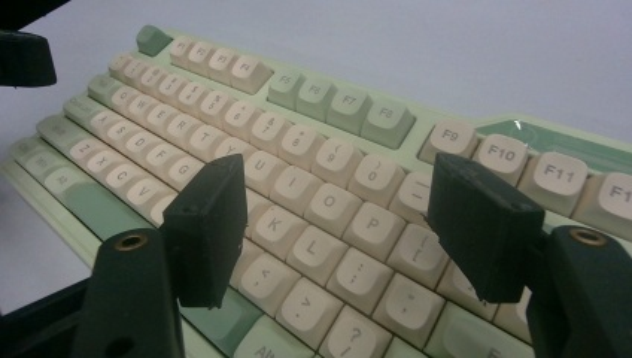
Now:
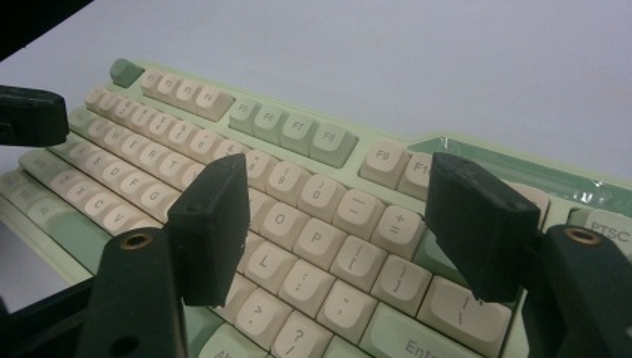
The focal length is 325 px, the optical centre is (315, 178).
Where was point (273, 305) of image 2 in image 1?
[323, 297]
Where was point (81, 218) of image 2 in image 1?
[101, 190]
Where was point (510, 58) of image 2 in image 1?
[575, 44]
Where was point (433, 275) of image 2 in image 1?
hidden
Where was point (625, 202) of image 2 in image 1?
out of view
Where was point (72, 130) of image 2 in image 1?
[93, 98]
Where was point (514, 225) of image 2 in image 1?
on the gripper
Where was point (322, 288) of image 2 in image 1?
[381, 282]
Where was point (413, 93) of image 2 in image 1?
[465, 77]
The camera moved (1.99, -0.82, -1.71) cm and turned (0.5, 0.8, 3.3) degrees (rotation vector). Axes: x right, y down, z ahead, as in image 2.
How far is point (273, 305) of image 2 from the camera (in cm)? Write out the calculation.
Match in image 1: (323, 297)
Lens distortion: small
Corrected for the turn = (323, 297) rotated by (-0.5, -0.8, -3.3) degrees = (325, 300)
Parallax in x = 325 - 273 = 52 px
Pixels from centre = 325 - 315 = 10 px
Depth = (focal length * move right - pixels from centre * move ahead) / parallax = (325 * 1.99 - 10 * (-1.71)) / 52 = (646.75 - (-17.1)) / 52 = 663.85 / 52 = 12.8 cm
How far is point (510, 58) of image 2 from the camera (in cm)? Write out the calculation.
Match in image 1: (575, 44)
Lens distortion: small
Corrected for the turn = (575, 44) rotated by (-0.5, -0.8, -3.3) degrees = (559, 34)
Parallax in x = 559 - 510 = 49 px
Pixels from centre = 559 - 315 = 244 px
Depth = (focal length * move right - pixels from centre * move ahead) / parallax = (325 * 1.99 - 244 * (-1.71)) / 49 = (646.75 - (-417.24)) / 49 = 1063.99 / 49 = 21.7 cm
